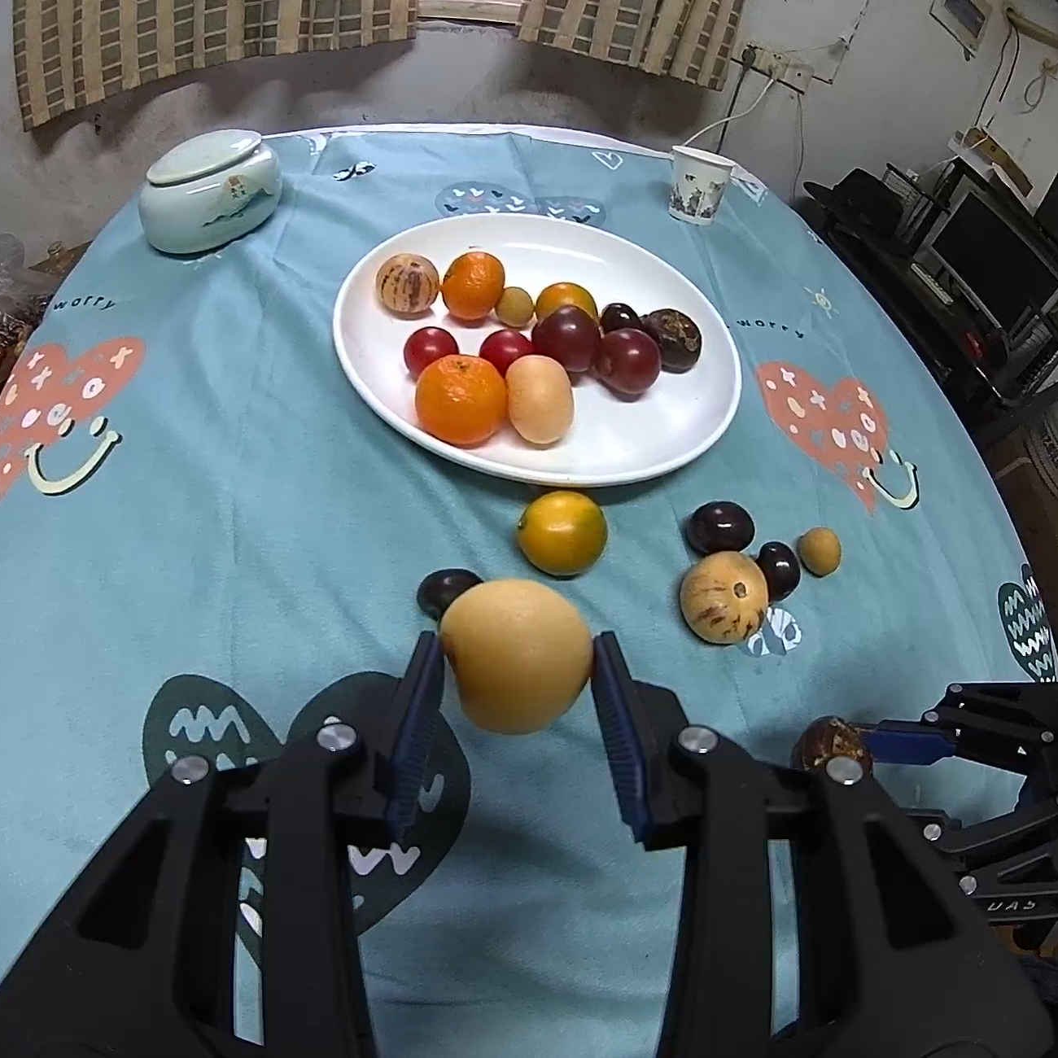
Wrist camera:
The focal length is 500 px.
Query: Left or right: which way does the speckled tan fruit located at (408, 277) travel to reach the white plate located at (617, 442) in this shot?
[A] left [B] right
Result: B
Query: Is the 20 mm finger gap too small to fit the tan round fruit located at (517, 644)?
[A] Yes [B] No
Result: A
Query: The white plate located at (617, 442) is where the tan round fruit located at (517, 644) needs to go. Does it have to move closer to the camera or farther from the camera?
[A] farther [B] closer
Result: A
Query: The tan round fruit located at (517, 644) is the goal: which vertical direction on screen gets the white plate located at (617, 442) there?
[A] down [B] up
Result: A
